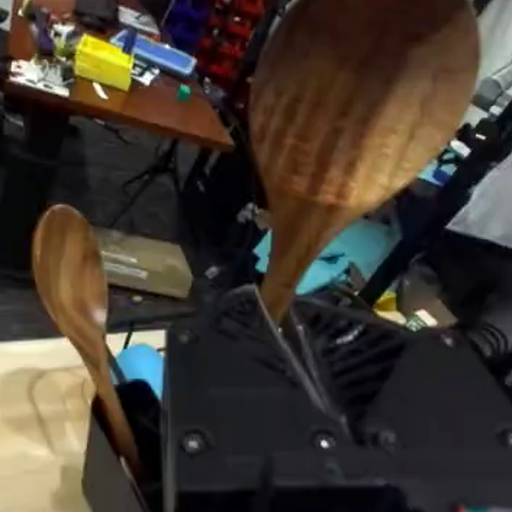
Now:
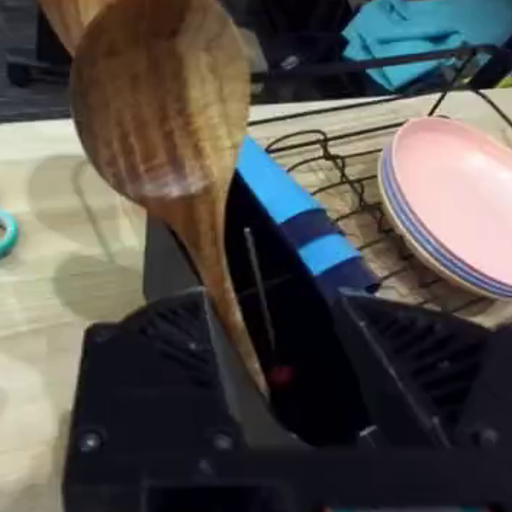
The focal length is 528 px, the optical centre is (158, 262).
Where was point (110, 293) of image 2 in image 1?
[57, 488]
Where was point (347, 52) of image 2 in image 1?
[258, 266]
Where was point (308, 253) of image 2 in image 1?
hidden
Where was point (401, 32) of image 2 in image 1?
hidden
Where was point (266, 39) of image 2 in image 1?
[191, 253]
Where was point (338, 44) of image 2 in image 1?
[251, 259]
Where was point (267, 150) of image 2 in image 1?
hidden
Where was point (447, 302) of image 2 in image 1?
hidden
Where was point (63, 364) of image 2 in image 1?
out of view
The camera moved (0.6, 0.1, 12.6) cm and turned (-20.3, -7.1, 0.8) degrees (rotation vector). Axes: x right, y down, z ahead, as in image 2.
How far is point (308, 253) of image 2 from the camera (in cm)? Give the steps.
Same point in image 1: hidden, so can't triangulate
Depth ≈ 31.3 cm
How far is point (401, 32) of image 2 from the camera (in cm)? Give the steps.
Same point in image 1: hidden, so can't triangulate
Depth ≈ 181.4 cm
